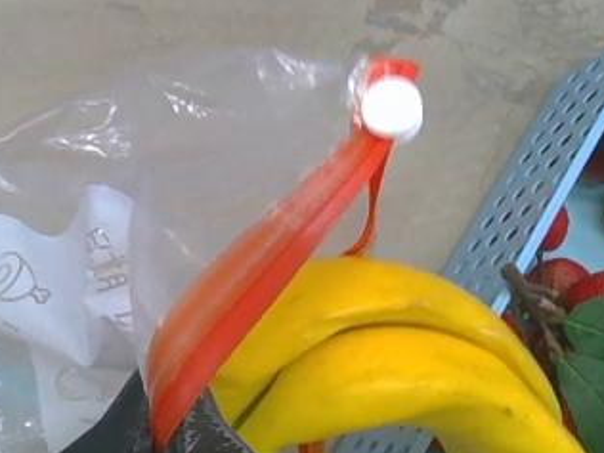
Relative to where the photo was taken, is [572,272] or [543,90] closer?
[572,272]

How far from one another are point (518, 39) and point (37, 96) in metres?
0.278

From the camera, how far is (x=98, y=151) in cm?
35.2

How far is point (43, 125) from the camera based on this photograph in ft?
1.116

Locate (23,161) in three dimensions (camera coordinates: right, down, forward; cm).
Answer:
(-13.0, -3.0, 33.5)

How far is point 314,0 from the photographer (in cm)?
40.6

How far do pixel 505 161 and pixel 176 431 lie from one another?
36.4cm

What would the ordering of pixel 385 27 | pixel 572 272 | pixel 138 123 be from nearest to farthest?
1. pixel 138 123
2. pixel 572 272
3. pixel 385 27

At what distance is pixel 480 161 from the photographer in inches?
16.92

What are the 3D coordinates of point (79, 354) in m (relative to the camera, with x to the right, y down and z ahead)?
(-0.098, 0.056, 0.315)

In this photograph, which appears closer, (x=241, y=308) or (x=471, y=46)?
(x=241, y=308)

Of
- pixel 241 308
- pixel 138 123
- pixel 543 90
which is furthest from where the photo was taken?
pixel 543 90

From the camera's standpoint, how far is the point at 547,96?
45.3 centimetres

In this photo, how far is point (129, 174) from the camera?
35.6cm

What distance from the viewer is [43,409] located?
0.311 metres

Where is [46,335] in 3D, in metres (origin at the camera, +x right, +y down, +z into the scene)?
(-0.112, 0.048, 0.313)

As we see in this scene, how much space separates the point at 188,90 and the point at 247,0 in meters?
0.059

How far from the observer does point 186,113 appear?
0.376m

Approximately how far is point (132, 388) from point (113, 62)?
0.880 ft

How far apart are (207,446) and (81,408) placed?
0.780ft

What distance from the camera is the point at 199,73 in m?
0.376

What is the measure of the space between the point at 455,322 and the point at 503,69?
30.6cm

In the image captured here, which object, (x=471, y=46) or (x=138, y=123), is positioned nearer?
(x=138, y=123)
